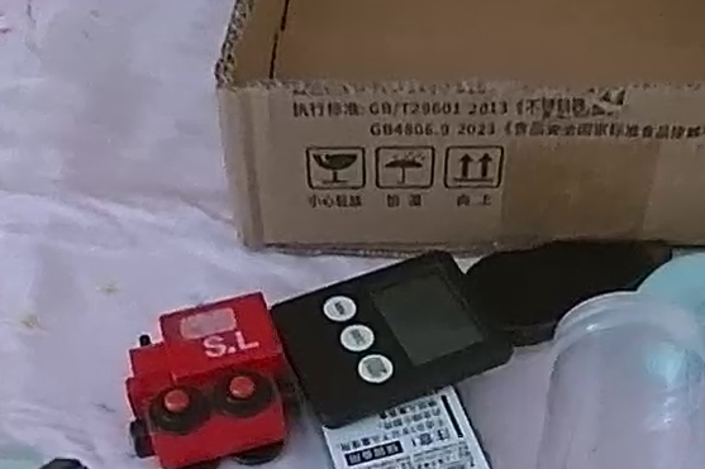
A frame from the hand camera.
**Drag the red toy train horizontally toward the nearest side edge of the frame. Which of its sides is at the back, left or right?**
Right.

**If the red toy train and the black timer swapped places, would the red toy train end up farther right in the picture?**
Yes.

